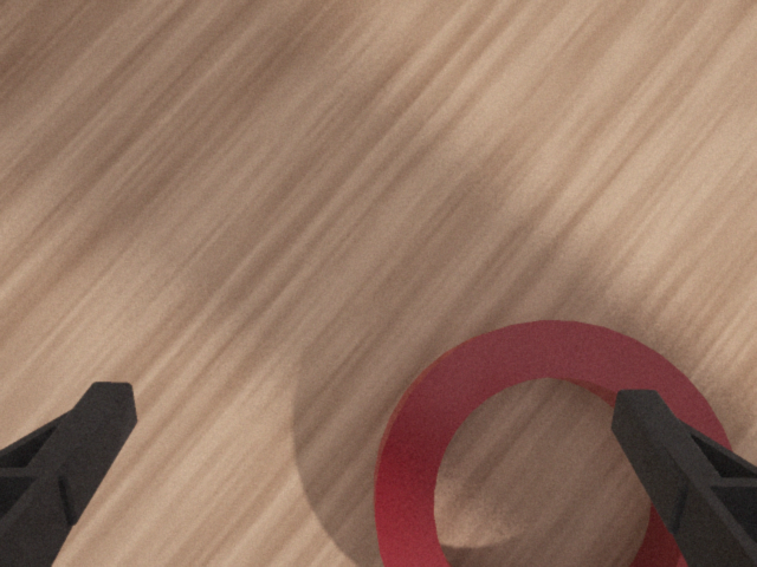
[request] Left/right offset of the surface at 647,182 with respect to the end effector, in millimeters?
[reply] 97 mm right
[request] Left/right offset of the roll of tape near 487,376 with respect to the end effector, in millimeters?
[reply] 34 mm right
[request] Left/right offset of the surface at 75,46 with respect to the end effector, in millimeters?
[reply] 109 mm left
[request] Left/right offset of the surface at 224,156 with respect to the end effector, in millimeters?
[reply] 54 mm left
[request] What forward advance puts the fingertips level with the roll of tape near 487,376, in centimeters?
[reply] Roughly 5.6 cm
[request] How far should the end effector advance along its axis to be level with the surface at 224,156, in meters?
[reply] Roughly 0.113 m
